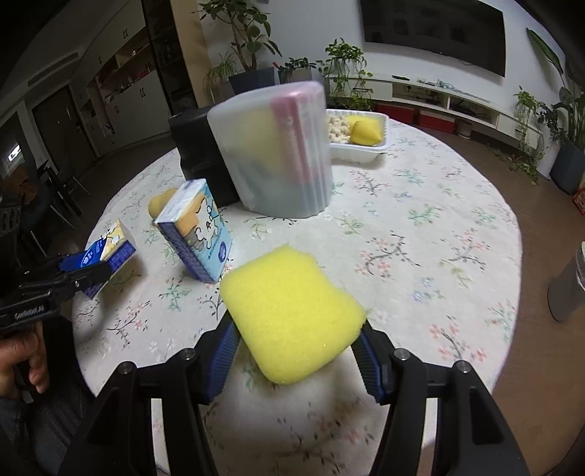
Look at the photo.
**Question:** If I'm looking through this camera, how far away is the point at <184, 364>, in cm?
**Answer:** 6.8 cm

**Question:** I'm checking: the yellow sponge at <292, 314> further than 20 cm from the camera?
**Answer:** no

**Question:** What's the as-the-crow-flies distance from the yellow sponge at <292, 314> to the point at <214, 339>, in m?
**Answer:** 0.036 m

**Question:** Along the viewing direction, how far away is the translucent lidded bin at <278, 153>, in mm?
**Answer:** 180 mm

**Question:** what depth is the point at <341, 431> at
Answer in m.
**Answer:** 0.104 m

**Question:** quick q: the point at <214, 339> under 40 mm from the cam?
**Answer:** no

